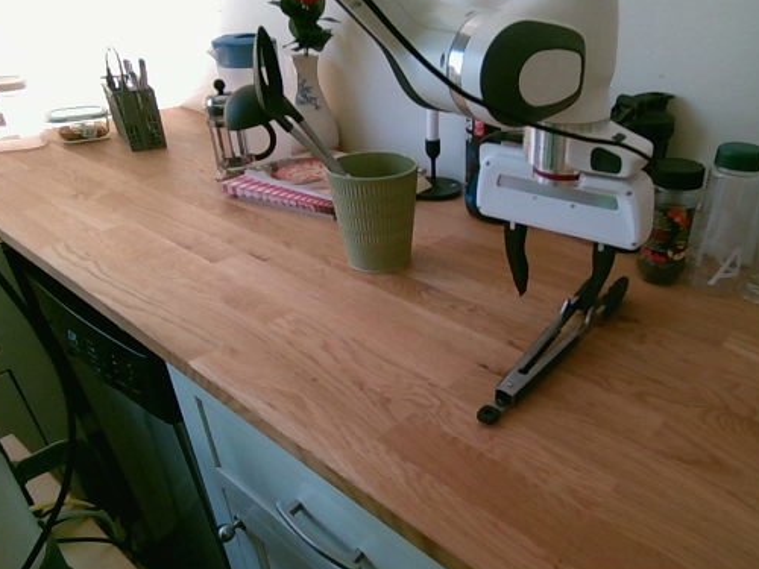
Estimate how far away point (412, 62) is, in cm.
55.3
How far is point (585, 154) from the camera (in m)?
0.573
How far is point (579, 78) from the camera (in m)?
0.520
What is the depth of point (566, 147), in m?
0.576
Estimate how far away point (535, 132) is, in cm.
58.5
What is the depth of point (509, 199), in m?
0.666
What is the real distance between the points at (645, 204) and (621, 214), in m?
0.026
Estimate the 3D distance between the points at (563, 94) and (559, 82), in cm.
1.2
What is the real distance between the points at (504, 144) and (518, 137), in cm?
2.0
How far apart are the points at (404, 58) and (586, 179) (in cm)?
20.9
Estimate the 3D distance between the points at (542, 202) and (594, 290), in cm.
11.4
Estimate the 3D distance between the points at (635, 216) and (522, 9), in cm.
21.8
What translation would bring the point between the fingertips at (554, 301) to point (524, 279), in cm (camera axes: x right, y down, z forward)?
-3.6, -2.6, 0.7
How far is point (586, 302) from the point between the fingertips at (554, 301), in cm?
4.9
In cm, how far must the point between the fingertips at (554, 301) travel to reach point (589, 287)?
6.0
